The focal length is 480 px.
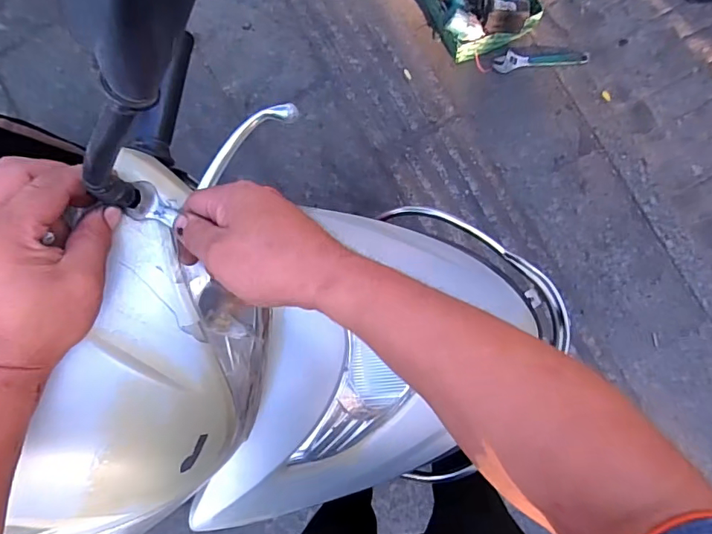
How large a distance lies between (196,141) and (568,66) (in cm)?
122.7

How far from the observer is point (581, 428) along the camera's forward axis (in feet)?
0.899

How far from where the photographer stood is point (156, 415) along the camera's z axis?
0.401 metres

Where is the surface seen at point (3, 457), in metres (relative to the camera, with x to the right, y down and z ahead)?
(-0.215, 0.116, 0.293)

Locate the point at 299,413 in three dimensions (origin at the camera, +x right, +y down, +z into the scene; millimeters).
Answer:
(-67, 174, 568)

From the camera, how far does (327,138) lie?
1.492 meters

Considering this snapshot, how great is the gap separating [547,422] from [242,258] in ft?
0.692

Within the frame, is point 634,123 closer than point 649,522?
No

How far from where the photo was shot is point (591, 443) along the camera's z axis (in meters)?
0.271

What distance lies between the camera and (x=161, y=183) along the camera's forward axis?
1.246 feet

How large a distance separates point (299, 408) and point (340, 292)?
315 millimetres

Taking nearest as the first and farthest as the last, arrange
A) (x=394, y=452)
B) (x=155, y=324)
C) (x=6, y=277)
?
(x=6, y=277) → (x=155, y=324) → (x=394, y=452)

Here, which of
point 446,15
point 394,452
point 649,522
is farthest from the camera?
point 446,15

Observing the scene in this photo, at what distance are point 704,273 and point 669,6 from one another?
867 millimetres

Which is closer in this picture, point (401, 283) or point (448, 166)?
point (401, 283)

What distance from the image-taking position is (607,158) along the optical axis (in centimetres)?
148.8

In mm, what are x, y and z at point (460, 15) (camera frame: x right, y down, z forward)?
(300, -719, 1350)

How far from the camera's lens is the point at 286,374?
596 millimetres

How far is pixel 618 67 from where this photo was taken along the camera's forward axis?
1.521m

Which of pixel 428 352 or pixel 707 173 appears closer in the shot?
pixel 428 352

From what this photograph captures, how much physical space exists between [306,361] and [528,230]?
1.067 m

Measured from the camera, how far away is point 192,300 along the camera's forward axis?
1.294ft

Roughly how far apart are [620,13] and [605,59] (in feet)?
0.489
